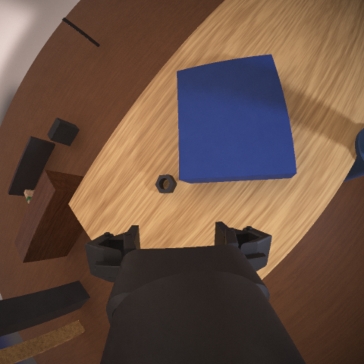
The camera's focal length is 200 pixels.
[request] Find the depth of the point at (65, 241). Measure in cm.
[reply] 156.1
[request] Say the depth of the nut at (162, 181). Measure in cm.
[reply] 44.5
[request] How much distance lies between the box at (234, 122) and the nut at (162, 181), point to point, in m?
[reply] 0.200
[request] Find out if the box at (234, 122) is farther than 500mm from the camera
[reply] nope
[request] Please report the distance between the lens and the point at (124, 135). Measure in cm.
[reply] 51.3
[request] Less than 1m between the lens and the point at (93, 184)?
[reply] yep
